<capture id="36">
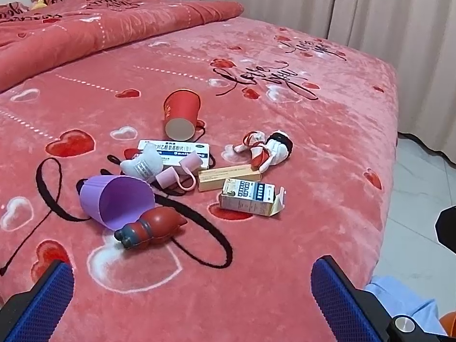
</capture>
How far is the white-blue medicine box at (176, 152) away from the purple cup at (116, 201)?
about 14.2 cm
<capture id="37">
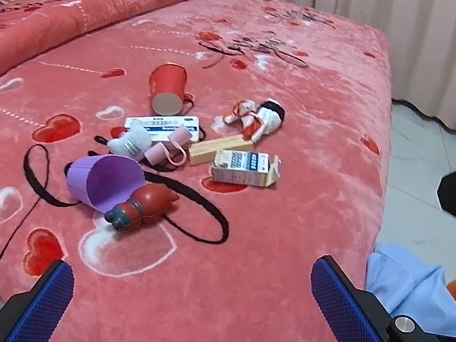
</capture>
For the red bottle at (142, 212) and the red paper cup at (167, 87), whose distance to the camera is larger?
the red paper cup
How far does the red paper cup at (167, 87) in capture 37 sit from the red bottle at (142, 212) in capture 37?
about 24.0 cm
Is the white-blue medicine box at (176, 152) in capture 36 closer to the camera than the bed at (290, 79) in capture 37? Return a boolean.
true
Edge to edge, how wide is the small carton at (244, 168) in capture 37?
about 4.4 cm
